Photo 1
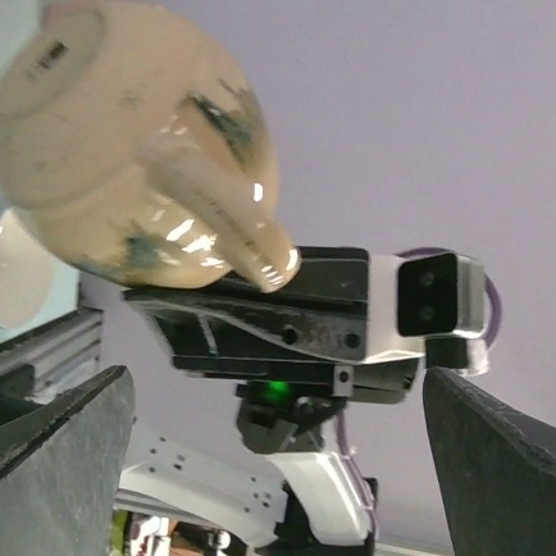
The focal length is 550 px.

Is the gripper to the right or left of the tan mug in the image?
right
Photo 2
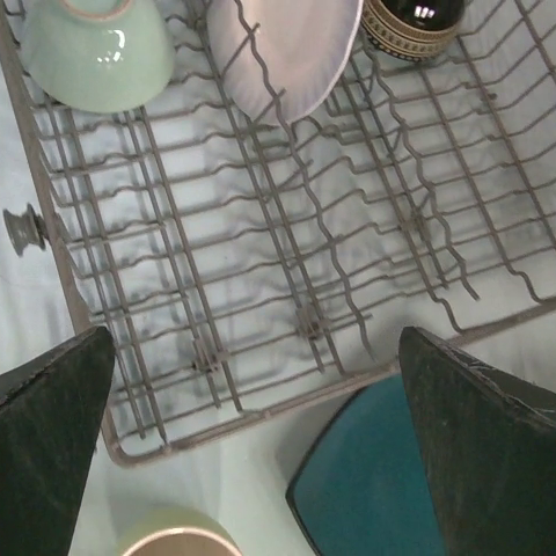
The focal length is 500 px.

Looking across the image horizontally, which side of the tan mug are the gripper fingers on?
right
